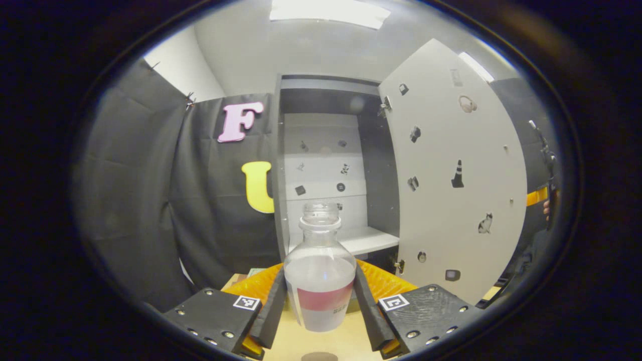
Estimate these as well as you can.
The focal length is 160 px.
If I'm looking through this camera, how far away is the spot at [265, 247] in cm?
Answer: 84.0
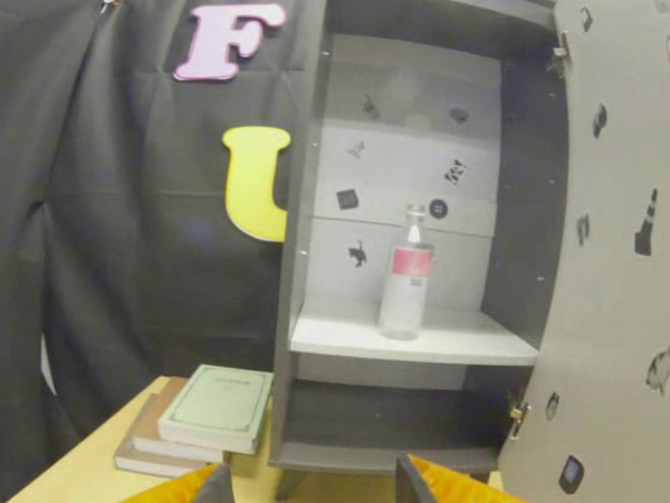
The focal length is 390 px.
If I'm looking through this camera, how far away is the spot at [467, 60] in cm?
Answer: 77.5
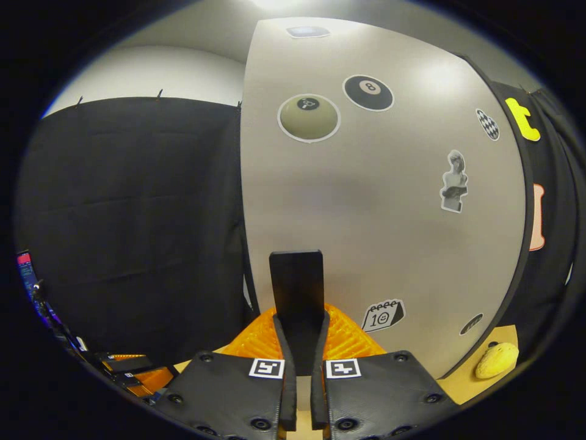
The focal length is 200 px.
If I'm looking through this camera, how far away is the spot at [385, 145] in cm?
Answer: 12.8
